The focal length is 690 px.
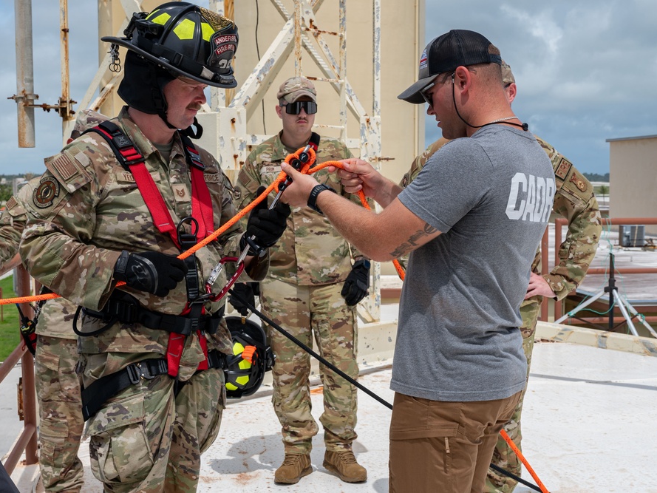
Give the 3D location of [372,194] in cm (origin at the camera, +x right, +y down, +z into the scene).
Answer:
(19, -22, 296)

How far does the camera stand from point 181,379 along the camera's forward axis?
256 centimetres

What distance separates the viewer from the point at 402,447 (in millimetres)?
2308

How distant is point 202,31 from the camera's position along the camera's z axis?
253 cm

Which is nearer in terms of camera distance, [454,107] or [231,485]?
[454,107]

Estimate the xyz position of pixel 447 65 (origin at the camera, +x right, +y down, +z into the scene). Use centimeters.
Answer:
(40, -60, 232)

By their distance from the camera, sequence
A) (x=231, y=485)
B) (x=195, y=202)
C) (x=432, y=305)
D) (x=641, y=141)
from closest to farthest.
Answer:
1. (x=432, y=305)
2. (x=195, y=202)
3. (x=231, y=485)
4. (x=641, y=141)

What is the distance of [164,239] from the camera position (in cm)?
256

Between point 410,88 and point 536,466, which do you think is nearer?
point 410,88

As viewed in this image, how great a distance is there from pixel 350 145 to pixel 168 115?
4.11m

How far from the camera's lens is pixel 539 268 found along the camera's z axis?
4.15 m

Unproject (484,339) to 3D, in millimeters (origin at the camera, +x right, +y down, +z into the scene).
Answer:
(509, 304, 2268)

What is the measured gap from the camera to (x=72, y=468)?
375cm

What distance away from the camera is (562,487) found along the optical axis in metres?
4.35

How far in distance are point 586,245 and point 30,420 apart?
352 centimetres

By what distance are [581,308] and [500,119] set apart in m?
7.60

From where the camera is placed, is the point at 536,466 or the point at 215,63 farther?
the point at 536,466

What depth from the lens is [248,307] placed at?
3461 mm

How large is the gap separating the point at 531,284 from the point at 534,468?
1617 millimetres

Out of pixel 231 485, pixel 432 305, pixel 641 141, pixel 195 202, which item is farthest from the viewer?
pixel 641 141

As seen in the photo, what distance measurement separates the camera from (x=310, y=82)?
14.9 feet

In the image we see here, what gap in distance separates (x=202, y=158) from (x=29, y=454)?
2.80m

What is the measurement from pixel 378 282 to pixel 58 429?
3.83 m
